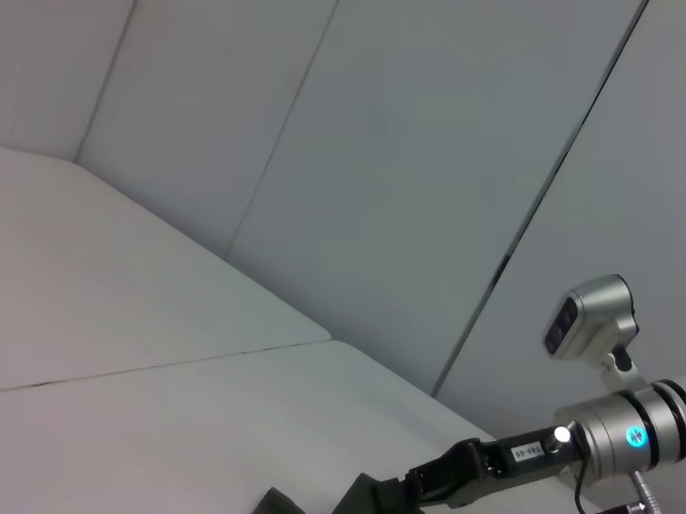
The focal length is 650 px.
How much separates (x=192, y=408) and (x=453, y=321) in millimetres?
430

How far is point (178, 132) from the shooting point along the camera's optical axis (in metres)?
1.08

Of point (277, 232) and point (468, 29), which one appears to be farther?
point (277, 232)

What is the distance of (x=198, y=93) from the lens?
1064 millimetres

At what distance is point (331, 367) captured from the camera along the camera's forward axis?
0.78 metres

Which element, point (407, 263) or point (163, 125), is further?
point (163, 125)

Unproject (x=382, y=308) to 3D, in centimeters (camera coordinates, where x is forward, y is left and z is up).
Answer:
(91.8, -6.5, -6.7)

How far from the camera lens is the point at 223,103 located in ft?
3.43

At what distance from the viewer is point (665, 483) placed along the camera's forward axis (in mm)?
759

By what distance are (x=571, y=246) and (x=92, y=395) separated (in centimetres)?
57.6

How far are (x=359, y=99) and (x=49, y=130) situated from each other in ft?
1.73

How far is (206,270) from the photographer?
0.92m

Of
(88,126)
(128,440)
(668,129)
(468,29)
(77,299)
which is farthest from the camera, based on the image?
(88,126)

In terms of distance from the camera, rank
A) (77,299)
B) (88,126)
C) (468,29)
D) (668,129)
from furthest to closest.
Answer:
(88,126)
(468,29)
(668,129)
(77,299)

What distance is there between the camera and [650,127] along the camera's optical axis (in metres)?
0.77

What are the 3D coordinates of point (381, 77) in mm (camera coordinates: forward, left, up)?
(926, -63, 261)

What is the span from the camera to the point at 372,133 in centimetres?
93.2

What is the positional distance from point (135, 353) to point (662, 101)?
0.64 m

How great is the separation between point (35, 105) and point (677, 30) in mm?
916

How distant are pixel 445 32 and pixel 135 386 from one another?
620 mm

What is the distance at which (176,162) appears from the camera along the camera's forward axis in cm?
108.4

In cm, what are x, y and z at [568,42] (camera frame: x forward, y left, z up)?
(80.8, -28.5, 27.0)

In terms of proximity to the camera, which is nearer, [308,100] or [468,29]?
[468,29]
